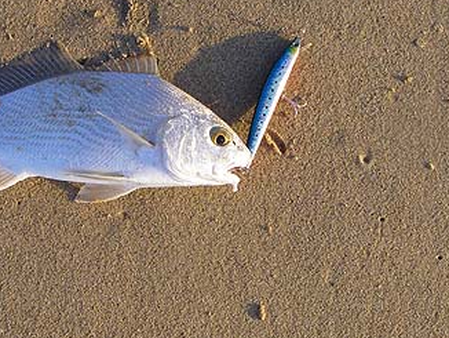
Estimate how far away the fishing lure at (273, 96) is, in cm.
71.3
